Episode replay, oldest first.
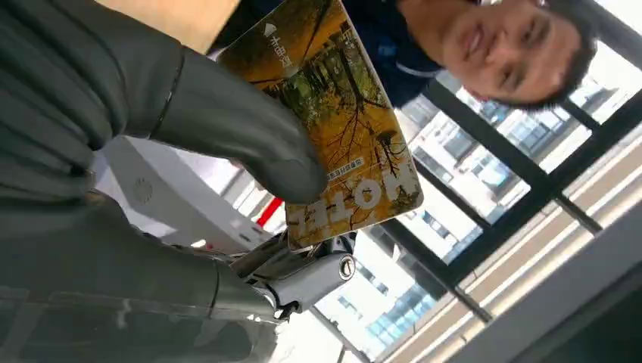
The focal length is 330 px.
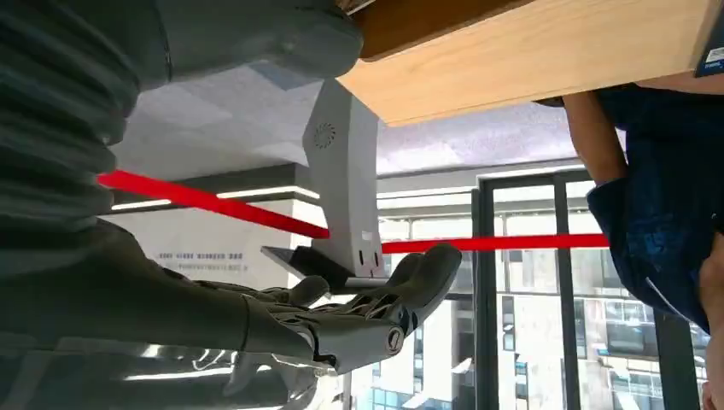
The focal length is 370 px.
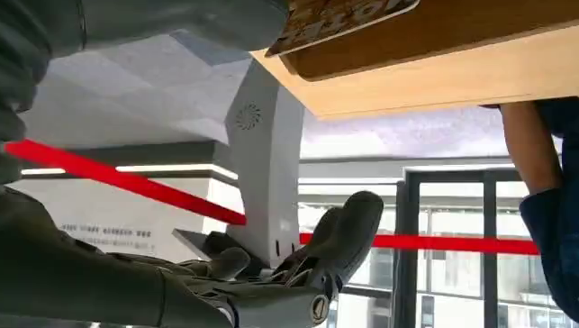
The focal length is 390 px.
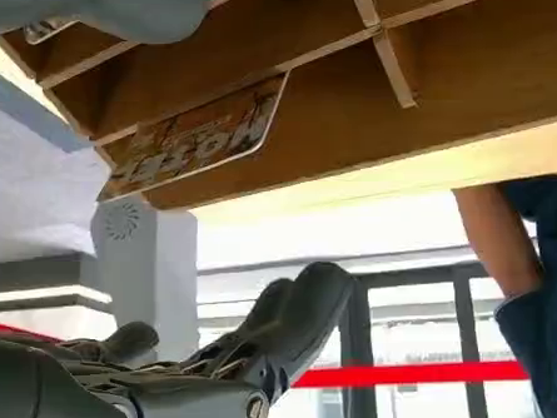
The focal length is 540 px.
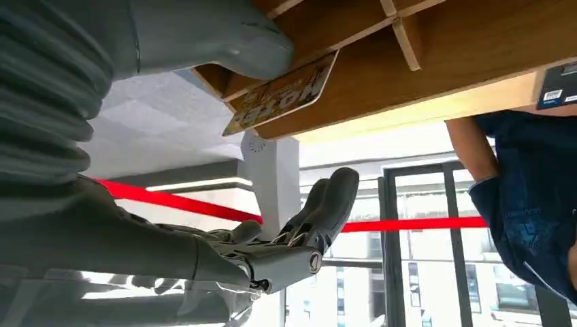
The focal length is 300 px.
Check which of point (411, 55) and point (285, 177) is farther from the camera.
Point (285, 177) is further away.
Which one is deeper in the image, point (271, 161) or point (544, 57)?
The farther one is point (271, 161).
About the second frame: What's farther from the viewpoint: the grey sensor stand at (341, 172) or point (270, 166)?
It would be point (270, 166).
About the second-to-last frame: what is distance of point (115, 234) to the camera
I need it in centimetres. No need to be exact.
The depth is 122 cm.
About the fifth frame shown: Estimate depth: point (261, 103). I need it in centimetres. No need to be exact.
The camera is 14 cm from point (261, 103).
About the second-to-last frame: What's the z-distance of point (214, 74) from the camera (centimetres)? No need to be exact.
Approximately 16 cm.
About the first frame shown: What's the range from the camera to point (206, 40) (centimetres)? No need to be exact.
It's roughly 59 cm from the lens.
